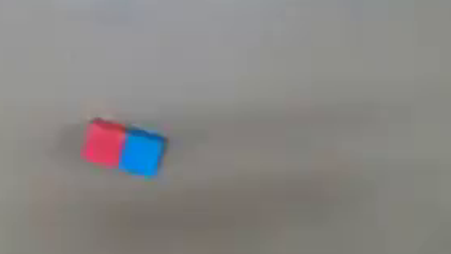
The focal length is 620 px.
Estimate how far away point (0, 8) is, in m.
0.602
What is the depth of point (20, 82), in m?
0.612
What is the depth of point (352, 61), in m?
0.594
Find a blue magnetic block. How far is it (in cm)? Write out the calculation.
Location: (143, 147)
Opposite edges: (122, 148), (161, 158)
Apparent size = √((161 - 122)² + (158 - 148)²) = 40 px
Actual size ≈ 3.7 cm
Depth = focal length × actual size / apparent size = 620 × 3.7 / 40 = 57.4 cm
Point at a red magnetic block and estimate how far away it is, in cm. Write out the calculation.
Location: (105, 137)
Opposite edges: (98, 164), (109, 123)
Apparent size = √((109 - 98)² + (164 - 123)²) = 42 px
Actual size ≈ 4.1 cm
Depth = focal length × actual size / apparent size = 620 × 4.1 / 42 = 60.5 cm
